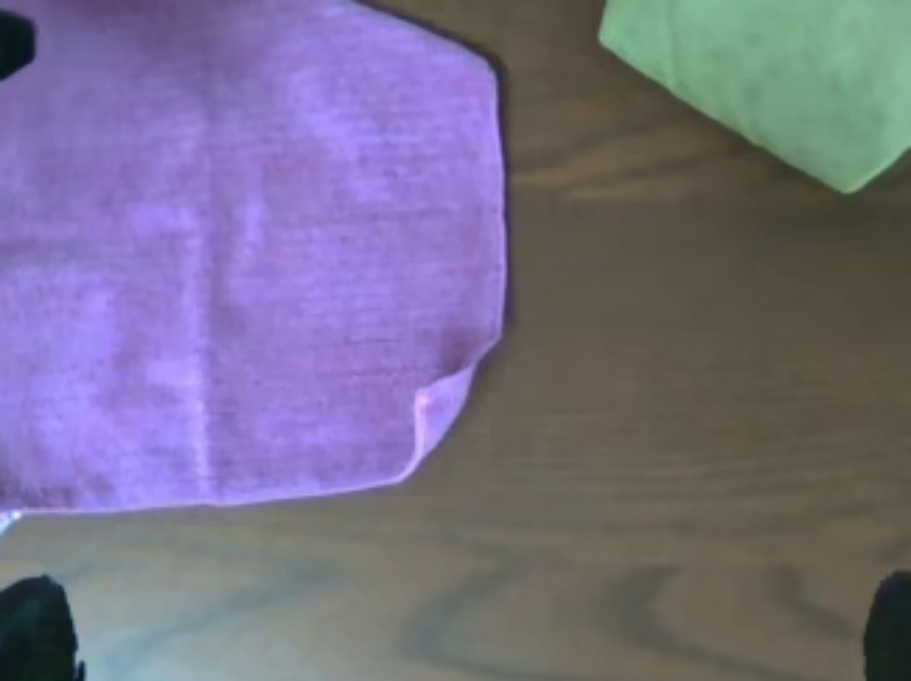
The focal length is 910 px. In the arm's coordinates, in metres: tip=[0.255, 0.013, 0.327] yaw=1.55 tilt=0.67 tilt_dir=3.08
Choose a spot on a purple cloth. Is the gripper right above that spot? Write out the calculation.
Purple cloth: pixel (206, 281)
Where the gripper would land: (440, 557)
Error right in the image ~ -0.116 m
Error up in the image ~ 0.130 m
Image right, in the arm's axes = (cos(yaw), sin(yaw)) = (cos(1.55), sin(1.55)) = (0.021, 1.000)
Image up, in the arm's axes = (-sin(yaw), cos(yaw)) = (-1.000, 0.021)
Move = error right * image right + error up * image up = -0.116 * (0.021, 1.000) + 0.130 * (-1.000, 0.021) = (-0.132, -0.113) m
Goal = tip + move = (0.255, 0.013) + (-0.132, -0.113) = (0.123, -0.100) m
Length of the move = sqrt((-0.132)**2 + (-0.113)**2) = 0.174 m
Lined up (within 0.02 m)? 0.174 >= 0.02, so no
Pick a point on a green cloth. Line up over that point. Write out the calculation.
Green cloth: pixel (780, 15)
Where the gripper would land: (440, 557)
Error right in the image ~ 0.167 m
Error up in the image ~ 0.262 m
Image right, in the arm's axes = (cos(yaw), sin(yaw)) = (cos(1.55), sin(1.55)) = (0.021, 1.000)
Image up, in the arm's axes = (-sin(yaw), cos(yaw)) = (-1.000, 0.021)
Move = error right * image right + error up * image up = 0.167 * (0.021, 1.000) + 0.262 * (-1.000, 0.021) = (-0.258, 0.173) m
Goal = tip + move = (0.255, 0.013) + (-0.258, 0.173) = (-0.003, 0.186) m
Length of the move = sqrt((-0.258)**2 + 0.173**2) = 0.311 m
Lined up before the move (within 0.02 m)? 0.311 >= 0.02, so no
